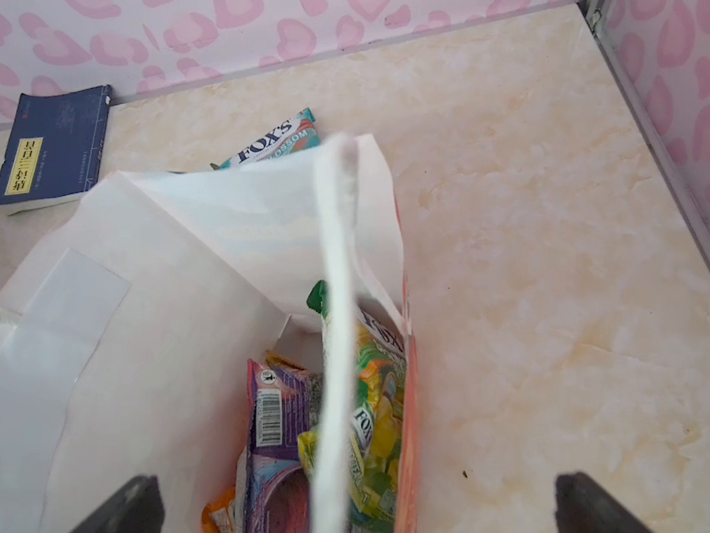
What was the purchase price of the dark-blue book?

The purchase price of the book cannot be determined from the photo.

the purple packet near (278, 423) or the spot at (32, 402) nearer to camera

the spot at (32, 402)

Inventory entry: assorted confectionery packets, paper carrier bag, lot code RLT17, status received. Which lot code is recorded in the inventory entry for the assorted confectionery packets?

The recorded lot code is RLT17.

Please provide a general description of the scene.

An open paper bag with a white interior stands on a pale, marbled surface and holds several colourful packets. Another packet and a dark-blue book lie on the surface behind it. The surrounding walls are decorated with a pink heart pattern.

